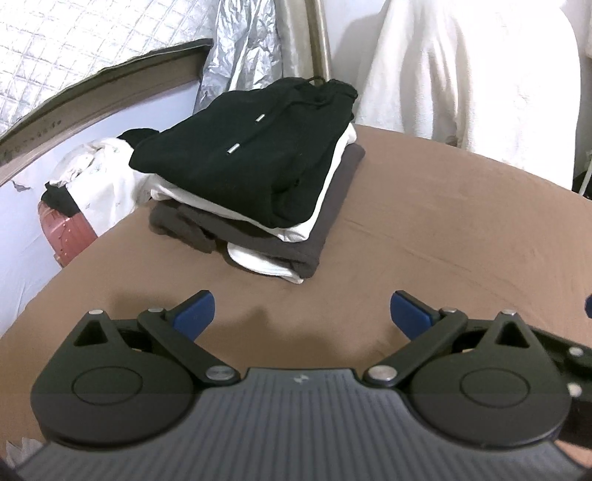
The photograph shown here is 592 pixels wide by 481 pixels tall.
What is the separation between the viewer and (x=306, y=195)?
33.8cm

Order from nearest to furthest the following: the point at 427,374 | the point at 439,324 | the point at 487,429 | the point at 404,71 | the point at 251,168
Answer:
1. the point at 487,429
2. the point at 427,374
3. the point at 439,324
4. the point at 251,168
5. the point at 404,71

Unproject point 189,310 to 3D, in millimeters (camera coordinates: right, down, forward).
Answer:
(-49, 29, 112)

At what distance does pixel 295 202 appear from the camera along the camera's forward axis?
0.331 metres

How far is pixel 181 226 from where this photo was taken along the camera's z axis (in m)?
0.399

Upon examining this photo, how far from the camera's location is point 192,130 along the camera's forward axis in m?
0.374

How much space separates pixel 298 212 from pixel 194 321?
9.11 inches

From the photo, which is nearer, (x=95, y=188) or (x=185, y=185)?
(x=185, y=185)

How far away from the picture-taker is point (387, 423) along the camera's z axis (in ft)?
0.153

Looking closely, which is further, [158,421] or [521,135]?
[521,135]

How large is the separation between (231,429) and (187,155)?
1.173 feet

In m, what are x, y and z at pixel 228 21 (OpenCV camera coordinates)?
(-0.299, -0.930, 0.843)

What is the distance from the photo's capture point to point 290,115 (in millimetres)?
387

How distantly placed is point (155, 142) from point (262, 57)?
91.2cm

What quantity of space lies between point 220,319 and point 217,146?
0.228 m

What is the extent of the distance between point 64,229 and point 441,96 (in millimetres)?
1068

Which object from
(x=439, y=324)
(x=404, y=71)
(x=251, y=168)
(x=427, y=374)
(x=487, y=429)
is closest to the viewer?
(x=487, y=429)

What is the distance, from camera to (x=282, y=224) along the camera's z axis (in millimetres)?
324

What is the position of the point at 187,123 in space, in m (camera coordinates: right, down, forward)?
(-0.182, -0.196, 0.390)

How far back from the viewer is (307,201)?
13.28 inches

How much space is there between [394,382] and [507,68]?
2.944ft

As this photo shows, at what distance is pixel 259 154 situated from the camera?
1.083ft

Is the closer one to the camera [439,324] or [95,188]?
[439,324]
